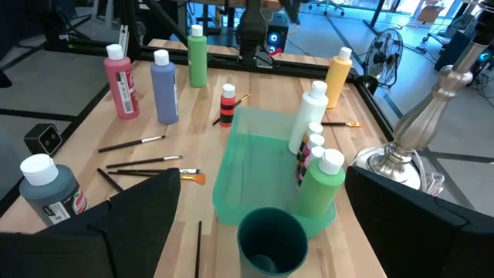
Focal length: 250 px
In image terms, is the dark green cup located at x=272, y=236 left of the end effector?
no
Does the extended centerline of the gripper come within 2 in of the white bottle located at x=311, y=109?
no
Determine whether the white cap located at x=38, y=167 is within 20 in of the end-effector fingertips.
yes
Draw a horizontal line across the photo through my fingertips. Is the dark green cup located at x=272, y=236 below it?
yes
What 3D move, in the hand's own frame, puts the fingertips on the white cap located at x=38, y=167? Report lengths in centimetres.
22.4 cm left, 6.3 cm down and 13.1 cm forward
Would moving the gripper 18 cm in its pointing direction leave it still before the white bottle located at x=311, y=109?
yes
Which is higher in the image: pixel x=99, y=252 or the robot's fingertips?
the robot's fingertips
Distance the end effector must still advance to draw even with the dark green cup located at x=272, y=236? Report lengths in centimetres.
17.8 cm
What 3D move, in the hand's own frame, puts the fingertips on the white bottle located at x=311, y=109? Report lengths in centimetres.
11.1 cm right, 5.8 cm down and 35.4 cm forward
